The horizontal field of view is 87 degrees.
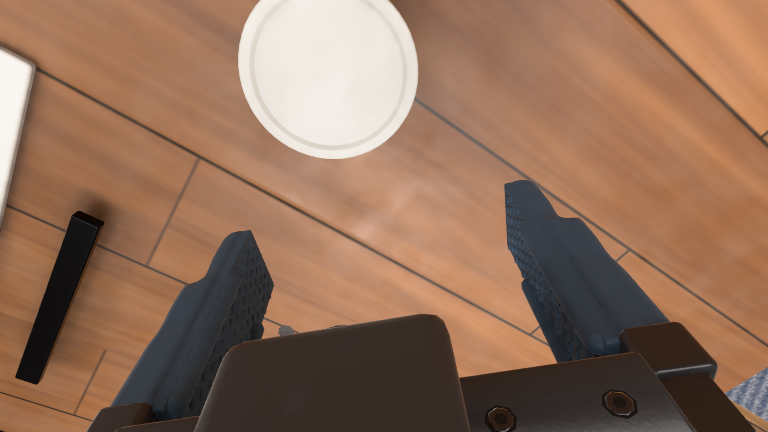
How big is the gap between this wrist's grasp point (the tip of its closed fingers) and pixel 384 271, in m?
0.201

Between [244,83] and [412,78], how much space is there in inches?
2.98

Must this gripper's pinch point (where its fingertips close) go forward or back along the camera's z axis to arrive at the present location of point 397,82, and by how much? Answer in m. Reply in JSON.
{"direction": "forward", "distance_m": 0.029}

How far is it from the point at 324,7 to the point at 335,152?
6.4 centimetres

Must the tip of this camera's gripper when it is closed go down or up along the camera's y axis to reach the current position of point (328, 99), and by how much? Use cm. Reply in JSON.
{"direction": "up", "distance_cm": 6.2}

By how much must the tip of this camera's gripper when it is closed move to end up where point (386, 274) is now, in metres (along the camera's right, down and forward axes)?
(0.003, 0.043, 0.198)

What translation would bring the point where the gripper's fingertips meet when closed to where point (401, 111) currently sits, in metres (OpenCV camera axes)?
(0.009, -0.057, 0.034)

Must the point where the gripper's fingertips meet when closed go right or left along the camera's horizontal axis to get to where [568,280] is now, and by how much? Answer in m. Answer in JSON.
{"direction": "right", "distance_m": 0.046}

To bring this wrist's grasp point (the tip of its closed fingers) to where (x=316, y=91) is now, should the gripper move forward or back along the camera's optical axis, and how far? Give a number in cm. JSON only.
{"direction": "forward", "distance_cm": 3.0}

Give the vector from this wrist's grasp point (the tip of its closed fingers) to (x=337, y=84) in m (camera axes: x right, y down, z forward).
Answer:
(-0.020, -0.068, 0.028)

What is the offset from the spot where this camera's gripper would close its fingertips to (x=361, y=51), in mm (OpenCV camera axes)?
(-9, -81, 22)

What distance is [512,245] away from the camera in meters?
0.151

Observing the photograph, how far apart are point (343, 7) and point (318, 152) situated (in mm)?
65

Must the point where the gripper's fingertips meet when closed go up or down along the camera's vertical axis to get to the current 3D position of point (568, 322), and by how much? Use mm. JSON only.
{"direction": "down", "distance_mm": 18}

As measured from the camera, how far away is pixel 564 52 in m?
0.268

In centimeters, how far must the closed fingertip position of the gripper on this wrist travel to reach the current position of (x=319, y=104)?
7.5

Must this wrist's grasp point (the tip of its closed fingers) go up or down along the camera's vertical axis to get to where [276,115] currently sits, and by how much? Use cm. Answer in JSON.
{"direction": "up", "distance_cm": 5.6}

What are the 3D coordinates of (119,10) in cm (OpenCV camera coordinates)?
(-16.1, -12.5, 24.9)

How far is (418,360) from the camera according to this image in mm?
48

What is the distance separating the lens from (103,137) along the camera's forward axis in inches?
11.36
